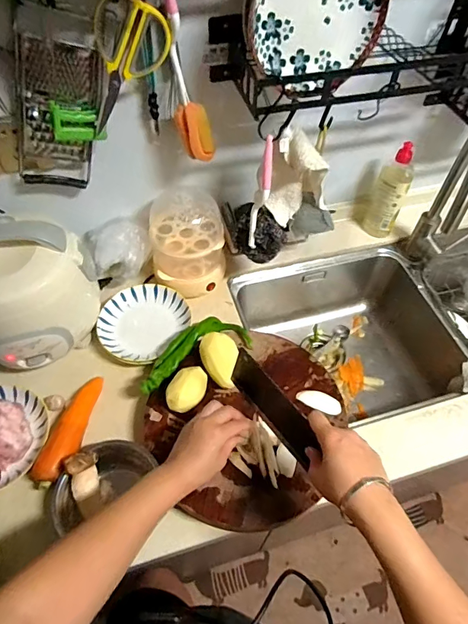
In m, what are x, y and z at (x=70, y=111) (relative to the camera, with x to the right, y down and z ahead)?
(-0.246, -0.302, 0.621)

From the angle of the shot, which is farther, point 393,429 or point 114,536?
point 393,429

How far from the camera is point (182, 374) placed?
658 millimetres

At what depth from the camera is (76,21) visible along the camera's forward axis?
56.7 cm

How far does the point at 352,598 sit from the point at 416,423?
0.838m

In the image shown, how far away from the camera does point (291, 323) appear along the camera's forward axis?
1.062 metres

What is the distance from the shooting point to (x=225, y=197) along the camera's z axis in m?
0.872

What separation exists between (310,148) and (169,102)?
247mm

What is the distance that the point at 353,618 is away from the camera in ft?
3.943

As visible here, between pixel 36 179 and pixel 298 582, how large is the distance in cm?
133.1

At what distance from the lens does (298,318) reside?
1073 mm

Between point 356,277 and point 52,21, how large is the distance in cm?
81.2

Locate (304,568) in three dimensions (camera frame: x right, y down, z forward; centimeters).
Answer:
(21.8, 79.6, 128.3)

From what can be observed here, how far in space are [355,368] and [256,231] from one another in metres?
0.460

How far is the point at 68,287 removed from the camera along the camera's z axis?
2.189 ft

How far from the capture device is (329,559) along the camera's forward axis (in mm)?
1283

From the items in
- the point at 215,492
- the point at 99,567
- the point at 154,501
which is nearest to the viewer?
the point at 99,567

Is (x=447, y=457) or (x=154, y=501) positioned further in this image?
(x=447, y=457)

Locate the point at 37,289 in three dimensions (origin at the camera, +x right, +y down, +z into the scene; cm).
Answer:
(-29.8, -3.4, 62.5)

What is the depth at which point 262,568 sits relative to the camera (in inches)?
49.66

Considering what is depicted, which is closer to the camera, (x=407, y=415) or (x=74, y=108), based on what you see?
(x=74, y=108)

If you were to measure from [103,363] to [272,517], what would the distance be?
1.445ft

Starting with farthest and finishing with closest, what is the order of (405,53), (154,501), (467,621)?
(405,53), (154,501), (467,621)
